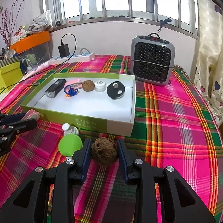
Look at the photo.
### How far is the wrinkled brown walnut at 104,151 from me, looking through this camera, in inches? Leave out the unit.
3.8

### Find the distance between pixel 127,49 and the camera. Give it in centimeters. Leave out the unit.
50.7

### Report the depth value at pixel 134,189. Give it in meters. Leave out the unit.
0.106

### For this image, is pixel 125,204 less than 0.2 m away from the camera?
yep

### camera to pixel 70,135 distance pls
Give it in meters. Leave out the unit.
0.133

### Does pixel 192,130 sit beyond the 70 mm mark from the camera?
yep

